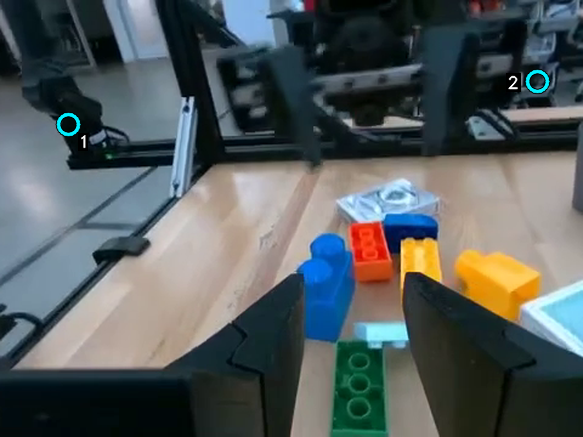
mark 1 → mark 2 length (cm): 199
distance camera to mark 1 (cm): 67
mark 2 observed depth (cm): 181
